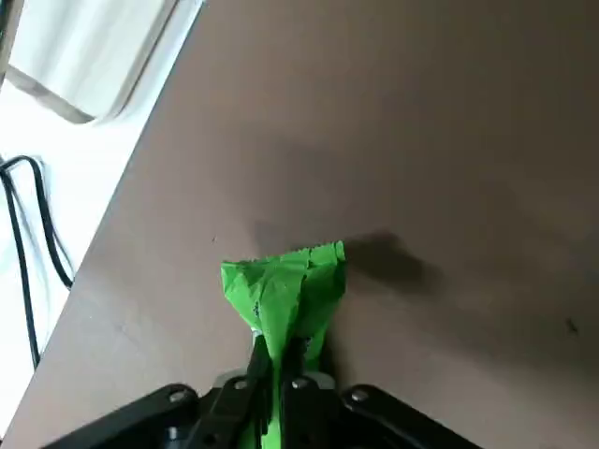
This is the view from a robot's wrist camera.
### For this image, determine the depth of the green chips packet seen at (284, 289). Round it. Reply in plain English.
I'd say 14 centimeters.

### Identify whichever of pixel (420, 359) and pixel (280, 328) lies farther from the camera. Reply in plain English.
It would be pixel (420, 359).

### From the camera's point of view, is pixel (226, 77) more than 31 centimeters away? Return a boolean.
false

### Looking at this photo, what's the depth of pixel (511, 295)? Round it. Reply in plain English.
The depth is 16 centimeters.

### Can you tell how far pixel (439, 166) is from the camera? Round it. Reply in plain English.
Somewhere near 18 centimeters.

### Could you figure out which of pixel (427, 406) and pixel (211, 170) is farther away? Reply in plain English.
It would be pixel (211, 170).

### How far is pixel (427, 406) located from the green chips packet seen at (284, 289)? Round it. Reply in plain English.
I'd say 9 centimeters.

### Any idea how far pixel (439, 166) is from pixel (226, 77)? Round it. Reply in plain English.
The distance is about 14 centimeters.

